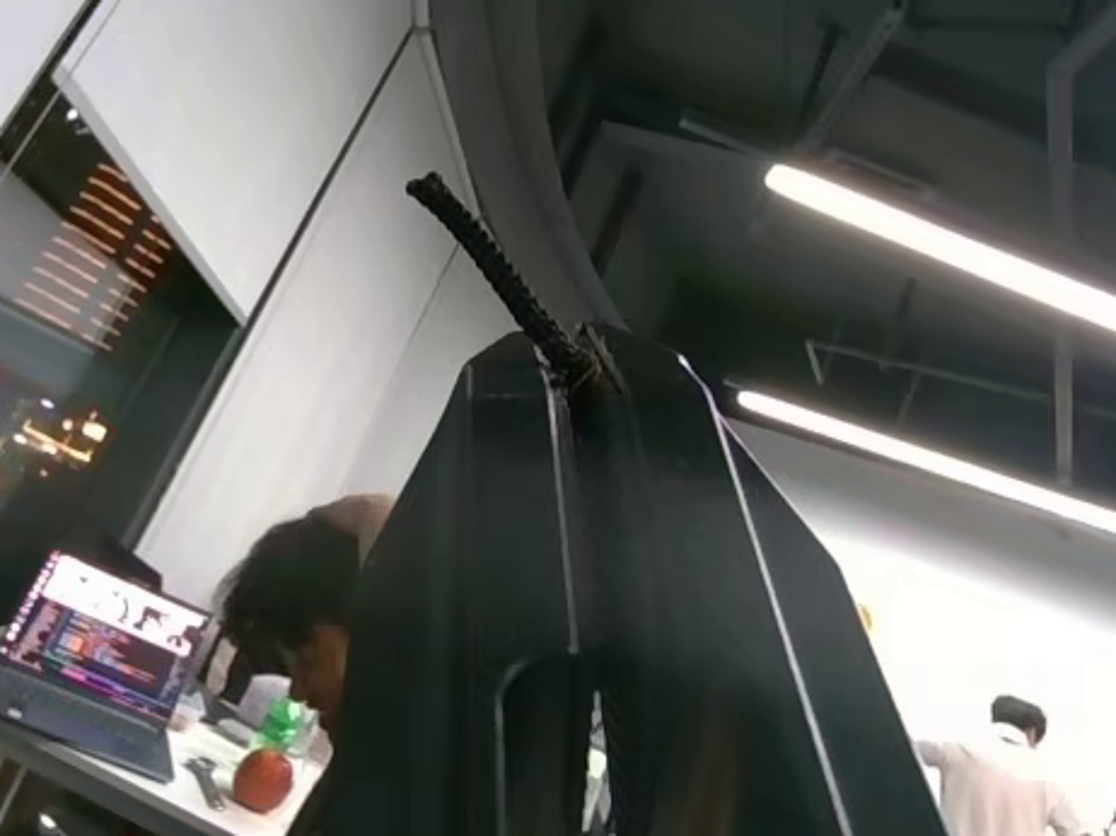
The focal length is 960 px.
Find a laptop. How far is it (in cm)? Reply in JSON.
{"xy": [97, 653], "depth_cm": 146.3}
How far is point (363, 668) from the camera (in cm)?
6.3
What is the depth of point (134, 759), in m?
1.282
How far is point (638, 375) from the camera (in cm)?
8.1
